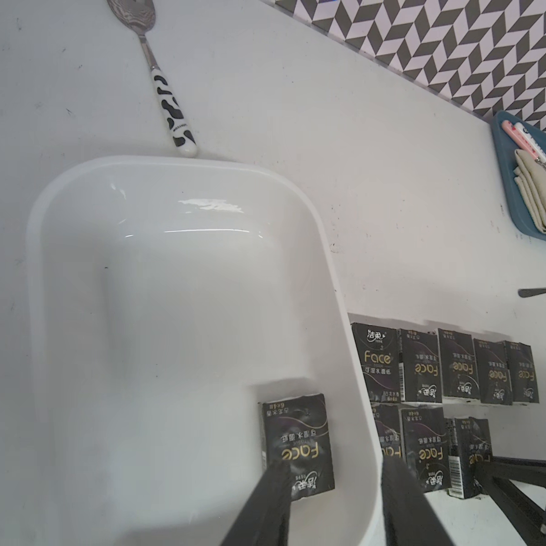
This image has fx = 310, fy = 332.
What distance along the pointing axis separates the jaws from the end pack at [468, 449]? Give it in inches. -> around 4.9 inches
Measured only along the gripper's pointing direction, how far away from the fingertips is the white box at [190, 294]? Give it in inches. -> around 5.8 inches
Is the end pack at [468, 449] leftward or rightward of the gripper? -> right
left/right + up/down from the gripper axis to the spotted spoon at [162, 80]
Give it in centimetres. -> 13.4 centimetres to the left, 11.7 centimetres up
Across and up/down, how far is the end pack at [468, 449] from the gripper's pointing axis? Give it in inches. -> 5.7 inches to the right, 6.6 inches down
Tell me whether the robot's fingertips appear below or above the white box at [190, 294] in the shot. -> below
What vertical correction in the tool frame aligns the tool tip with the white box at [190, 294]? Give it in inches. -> 1.1 inches down
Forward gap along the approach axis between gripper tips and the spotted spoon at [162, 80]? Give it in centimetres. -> around 26.2 centimetres
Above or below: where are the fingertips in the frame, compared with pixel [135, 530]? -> above
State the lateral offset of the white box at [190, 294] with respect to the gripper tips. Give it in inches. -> 3.7 inches to the left
